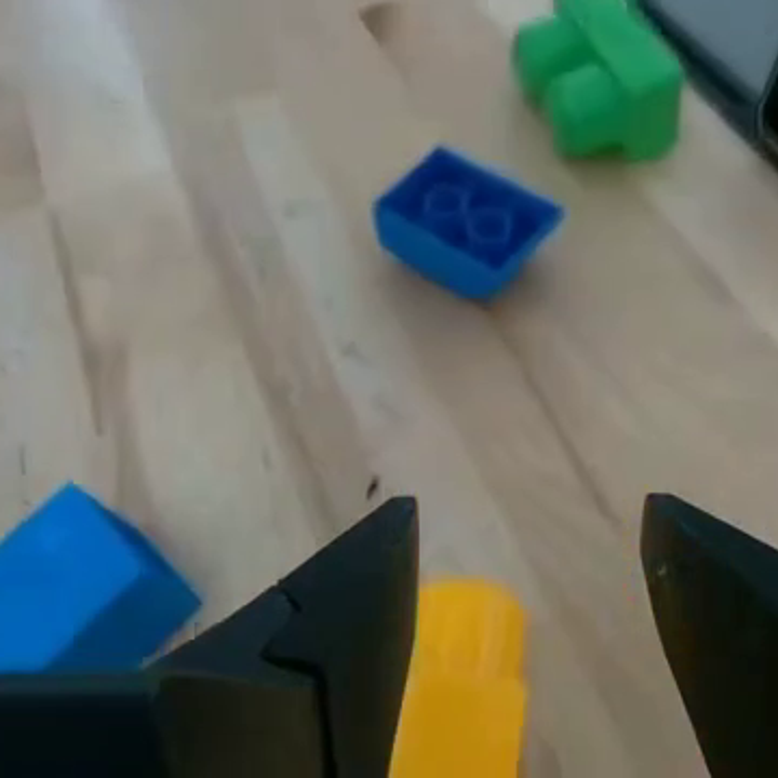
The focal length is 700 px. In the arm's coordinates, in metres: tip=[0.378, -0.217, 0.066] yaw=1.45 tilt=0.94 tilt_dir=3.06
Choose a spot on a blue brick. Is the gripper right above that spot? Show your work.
Blue brick: at (470, 217)
Going straight down, the gripper lands at: (519, 601)
Gap right in the image: about -0.010 m
Gap up in the image: about 0.112 m
Image right, in the arm's axes = (cos(yaw), sin(yaw)) = (cos(1.45), sin(1.45)) = (0.121, 0.993)
Image up, in the arm's axes = (-sin(yaw), cos(yaw)) = (-0.993, 0.121)
Move = gap right * image right + gap up * image up = -0.010 * (0.121, 0.993) + 0.112 * (-0.993, 0.121) = (-0.112, 0.004) m
New position = tip + move = (0.378, -0.217) + (-0.112, 0.004) = (0.266, -0.213) m
Distance to move = sqrt((-0.112)^2 + 0.004^2) = 0.112 m
Lined up (within 0.02 m)? 0.112 >= 0.02, so no
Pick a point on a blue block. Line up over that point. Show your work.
Blue block: at (61, 582)
Going straight down, the gripper lands at: (519, 601)
Gap right in the image: about -0.097 m
Gap up in the image: about 0.003 m
Image right, in the arm's axes = (cos(yaw), sin(yaw)) = (cos(1.45), sin(1.45)) = (0.121, 0.993)
Image up, in the arm's axes = (-sin(yaw), cos(yaw)) = (-0.993, 0.121)
Move = gap right * image right + gap up * image up = -0.097 * (0.121, 0.993) + 0.003 * (-0.993, 0.121) = (-0.015, -0.096) m
New position = tip + move = (0.378, -0.217) + (-0.015, -0.096) = (0.363, -0.313) m
Distance to move = sqrt((-0.015)^2 + (-0.096)^2) = 0.097 m
Lined up already (within 0.02 m)? 0.097 >= 0.02, so no
